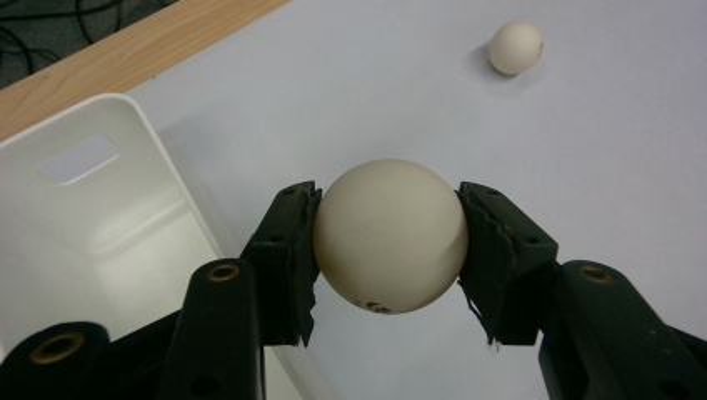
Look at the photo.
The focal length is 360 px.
Prompt: Report the depth value at point (349, 352).
Response: 22.8 cm.

Prompt: Looking at this photo, what's the depth of the white rectangular plastic bin at (92, 225)?
Response: 24.9 cm.

Prompt: Compare the depth of point (84, 77) and point (129, 290). Which is farther?
Response: Point (84, 77).

Prompt: For point (99, 125) and point (639, 227), whose distance to the camera is larger?
Response: Point (639, 227).

Prompt: Along the viewing direction, how far away is point (274, 182)?
Response: 27.4 cm.

Prompt: Is point (439, 140) out past 64 cm from the camera? Return a boolean.
Response: False

Prompt: Based on this photo, what's the distance between point (84, 77) and the white rectangular plastic bin at (92, 225)?
Response: 18.2 cm.

